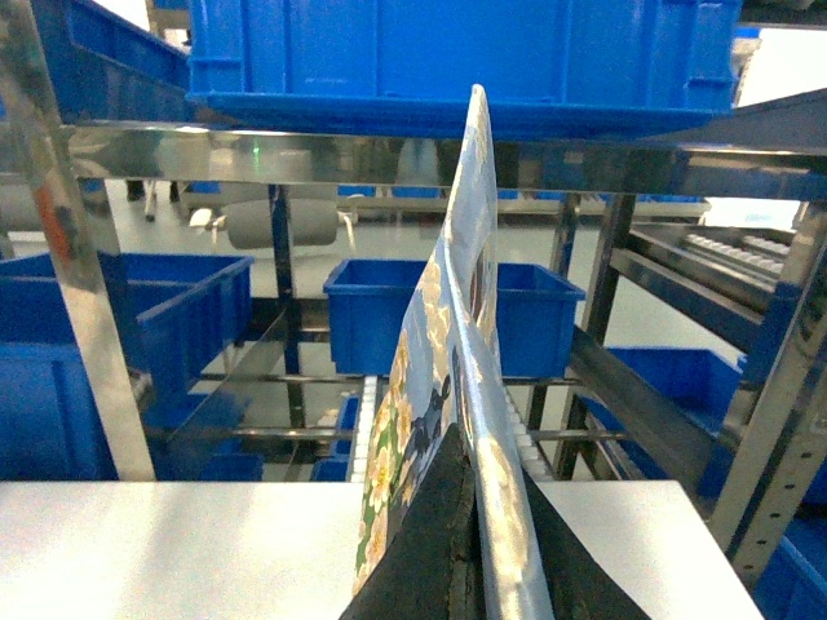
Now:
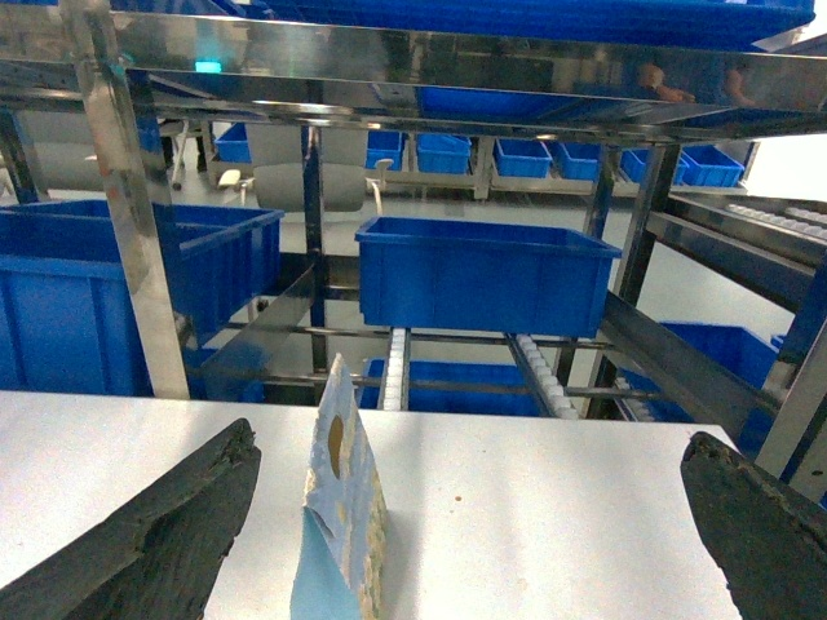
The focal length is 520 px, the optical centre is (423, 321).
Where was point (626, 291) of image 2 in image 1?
[594, 323]
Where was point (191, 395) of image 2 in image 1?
[157, 474]
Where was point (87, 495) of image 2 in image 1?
[46, 598]
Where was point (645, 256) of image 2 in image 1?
[610, 291]
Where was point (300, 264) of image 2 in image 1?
[271, 310]
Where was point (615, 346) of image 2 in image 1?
[584, 383]
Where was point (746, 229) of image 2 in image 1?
[701, 270]
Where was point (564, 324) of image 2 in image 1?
[532, 366]
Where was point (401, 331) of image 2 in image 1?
[372, 379]
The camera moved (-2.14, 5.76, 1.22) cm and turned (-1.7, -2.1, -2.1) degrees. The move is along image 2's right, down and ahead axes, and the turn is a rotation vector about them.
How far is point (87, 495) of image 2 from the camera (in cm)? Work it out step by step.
Same point in image 1: (46, 598)
Lens distortion: small
Without the rotation = (46, 598) rotated by (1.7, 2.1, 2.1) degrees = (70, 559)
Shift in y = 559 - 495 = 64 px
Pixels from centre = 559 - 321 = 238 px
Depth = (focal length × move down - pixels from centre × move ahead) / shift = (520 × 5.76 - 238 × 1.22) / 64 = (2995.2 - 290.36) / 64 = 2704.84 / 64 = 42.3 cm
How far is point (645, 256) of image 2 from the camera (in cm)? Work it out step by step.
Same point in image 1: (610, 291)
Lens distortion: small
Without the rotation = (610, 291) rotated by (1.7, 2.1, 2.1) degrees = (633, 282)
Shift in y = 282 - 256 = 26 px
Pixels from centre = 282 - 321 = -39 px
Depth = (focal length × move down - pixels from centre × move ahead) / shift = (520 × 5.76 - (-39) × 1.22) / 26 = (2995.2 - (-47.58)) / 26 = 3042.78 / 26 = 117.0 cm
